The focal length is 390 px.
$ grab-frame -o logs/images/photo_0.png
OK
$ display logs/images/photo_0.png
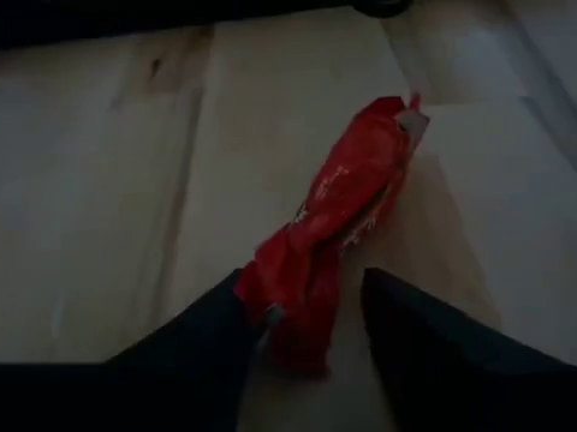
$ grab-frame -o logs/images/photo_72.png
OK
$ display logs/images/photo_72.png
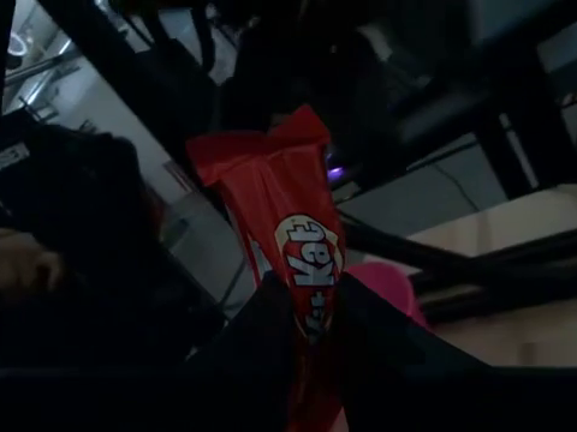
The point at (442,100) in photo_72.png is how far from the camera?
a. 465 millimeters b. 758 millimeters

b

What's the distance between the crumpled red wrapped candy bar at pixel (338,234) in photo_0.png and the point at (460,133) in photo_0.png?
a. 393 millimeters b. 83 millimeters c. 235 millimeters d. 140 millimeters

b

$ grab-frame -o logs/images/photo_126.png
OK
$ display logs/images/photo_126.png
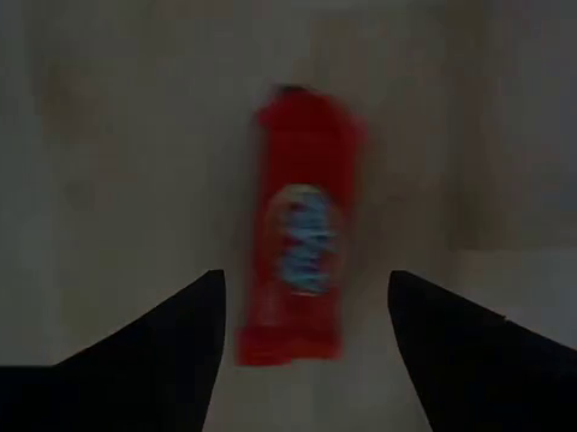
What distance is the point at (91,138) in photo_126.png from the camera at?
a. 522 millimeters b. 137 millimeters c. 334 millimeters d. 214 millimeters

b

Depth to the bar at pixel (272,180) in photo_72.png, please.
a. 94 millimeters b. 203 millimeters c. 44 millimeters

a

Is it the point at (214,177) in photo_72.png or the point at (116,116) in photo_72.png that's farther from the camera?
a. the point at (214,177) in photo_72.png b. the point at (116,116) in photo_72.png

b

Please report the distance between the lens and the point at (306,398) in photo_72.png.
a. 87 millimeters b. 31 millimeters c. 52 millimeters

a

